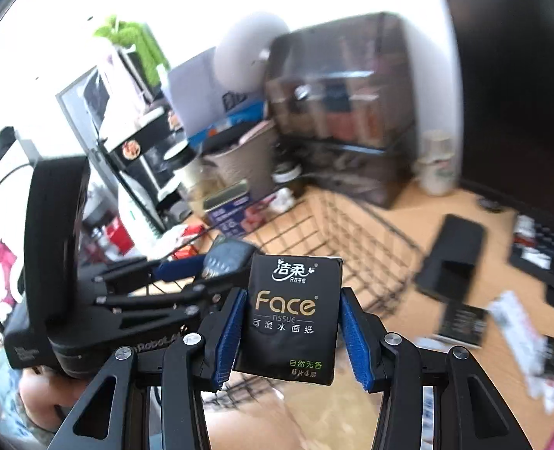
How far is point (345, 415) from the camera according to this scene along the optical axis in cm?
18.8

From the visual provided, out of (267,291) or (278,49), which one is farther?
(278,49)

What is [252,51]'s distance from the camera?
384mm

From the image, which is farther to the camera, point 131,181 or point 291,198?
point 131,181

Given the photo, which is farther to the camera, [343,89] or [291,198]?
[291,198]

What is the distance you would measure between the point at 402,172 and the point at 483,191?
7.29 inches

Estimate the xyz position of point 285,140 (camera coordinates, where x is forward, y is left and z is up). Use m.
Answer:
(0.465, -0.016, 0.171)

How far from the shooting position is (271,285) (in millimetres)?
112

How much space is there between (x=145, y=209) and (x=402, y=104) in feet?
2.044

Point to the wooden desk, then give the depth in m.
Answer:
(413, 312), 0.245 m

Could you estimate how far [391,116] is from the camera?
296mm

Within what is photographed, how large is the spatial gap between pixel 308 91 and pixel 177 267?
12.39 inches

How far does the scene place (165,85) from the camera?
1.097ft

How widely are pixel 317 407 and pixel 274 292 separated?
19.9 cm

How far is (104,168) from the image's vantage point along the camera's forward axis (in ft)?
7.944

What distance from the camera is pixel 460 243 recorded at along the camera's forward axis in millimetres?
271

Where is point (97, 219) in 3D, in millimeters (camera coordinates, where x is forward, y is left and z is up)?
(2322, 2195, 81)

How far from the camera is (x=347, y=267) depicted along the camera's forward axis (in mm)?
333

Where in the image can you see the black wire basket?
(351,238)
